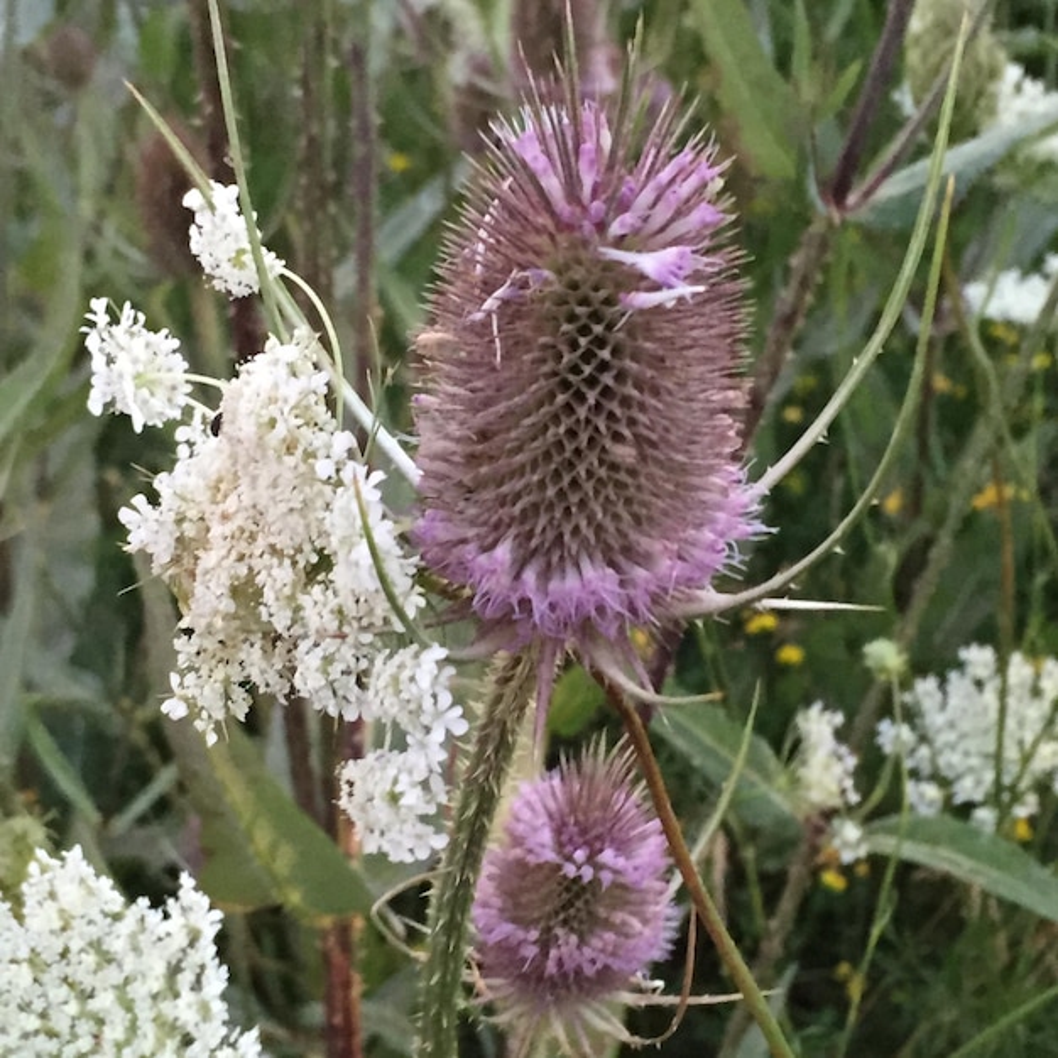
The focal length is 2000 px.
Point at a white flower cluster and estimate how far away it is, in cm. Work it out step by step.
Pixel: (298, 585)
Endpoints: (227, 387), (419, 854)
Size in pixels = sqrt((419 - 227)**2 + (854 - 387)**2) = 505 px
Actual size ~ 6.1 cm
Depth = focal length * actual size / size in pixels = 2000 * 6.1 / 505 = 24.2 cm
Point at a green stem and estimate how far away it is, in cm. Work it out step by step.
Pixel: (695, 881)
Endpoints: (607, 685), (779, 1057)
Size in pixels = sqrt((779 - 607)**2 + (1057 - 685)**2) = 410 px
Actual size ~ 5.2 cm
Depth = focal length * actual size / size in pixels = 2000 * 5.2 / 410 = 25.4 cm
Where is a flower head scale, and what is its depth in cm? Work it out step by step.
Pixel: (583, 377)
Endpoints: (553, 656), (599, 103)
Size in pixels = sqrt((599 - 553)**2 + (656 - 103)**2) = 555 px
Actual size ~ 7.3 cm
Depth = focal length * actual size / size in pixels = 2000 * 7.3 / 555 = 26.3 cm
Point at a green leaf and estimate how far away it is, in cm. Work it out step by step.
Pixel: (249, 808)
Endpoints: (134, 558), (316, 920)
Size in pixels = sqrt((316 - 134)**2 + (920 - 558)**2) = 405 px
Actual size ~ 6.6 cm
Depth = focal length * actual size / size in pixels = 2000 * 6.6 / 405 = 32.6 cm
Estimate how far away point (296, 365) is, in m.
0.245
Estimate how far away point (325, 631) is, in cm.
24.1
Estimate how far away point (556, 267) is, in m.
0.255
